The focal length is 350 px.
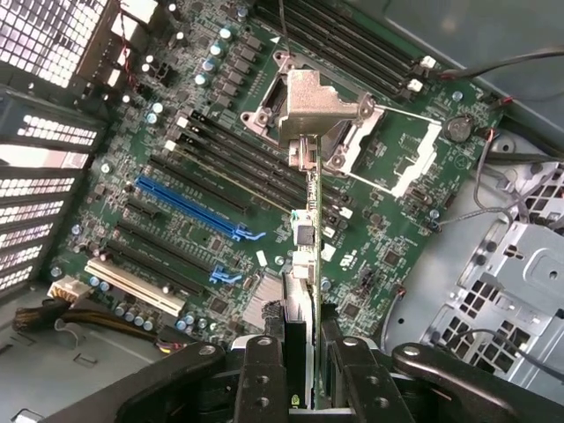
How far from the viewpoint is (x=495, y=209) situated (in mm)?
246

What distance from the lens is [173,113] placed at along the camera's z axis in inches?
11.25

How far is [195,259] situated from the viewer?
0.295m

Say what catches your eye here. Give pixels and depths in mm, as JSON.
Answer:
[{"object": "green motherboard", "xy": [388, 229], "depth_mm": 305}]

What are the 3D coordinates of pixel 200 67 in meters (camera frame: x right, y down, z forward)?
(-0.066, -0.121, 0.282)

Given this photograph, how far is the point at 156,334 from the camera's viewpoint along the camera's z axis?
1.000 ft

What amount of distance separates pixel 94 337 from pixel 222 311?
0.338 ft

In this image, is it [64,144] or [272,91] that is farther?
[272,91]

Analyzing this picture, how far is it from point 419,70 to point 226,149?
0.545ft

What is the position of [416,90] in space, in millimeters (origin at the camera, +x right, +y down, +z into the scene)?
(108, -100, 274)

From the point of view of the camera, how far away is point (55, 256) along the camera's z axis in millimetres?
297

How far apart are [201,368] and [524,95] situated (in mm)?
315

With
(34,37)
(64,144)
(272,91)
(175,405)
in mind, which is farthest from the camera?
(272,91)

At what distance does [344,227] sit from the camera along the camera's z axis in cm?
29.0

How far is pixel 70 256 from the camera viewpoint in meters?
0.297

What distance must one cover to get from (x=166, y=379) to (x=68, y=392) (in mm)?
182

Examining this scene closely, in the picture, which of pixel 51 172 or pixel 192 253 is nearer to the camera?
pixel 51 172

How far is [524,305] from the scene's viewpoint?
0.846 ft
